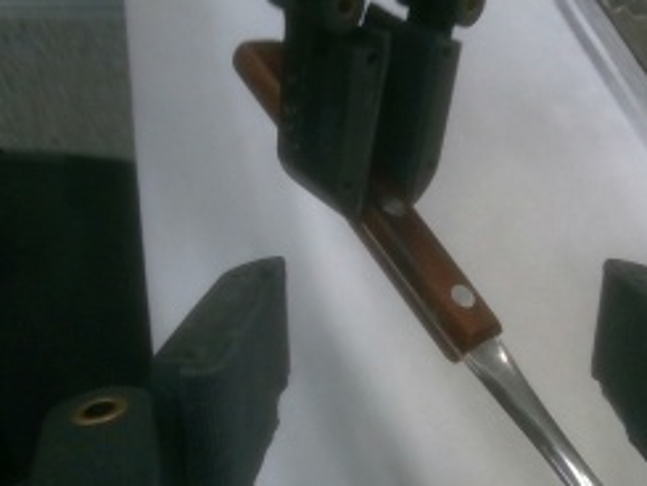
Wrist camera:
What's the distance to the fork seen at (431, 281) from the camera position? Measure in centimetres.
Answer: 12.1cm
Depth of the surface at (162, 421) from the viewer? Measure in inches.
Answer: 2.7in
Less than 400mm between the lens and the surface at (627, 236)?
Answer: Yep
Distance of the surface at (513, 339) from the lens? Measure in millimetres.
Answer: 184mm
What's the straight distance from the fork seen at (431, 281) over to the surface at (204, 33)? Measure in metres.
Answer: 0.169m
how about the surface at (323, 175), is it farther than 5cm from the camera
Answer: Yep
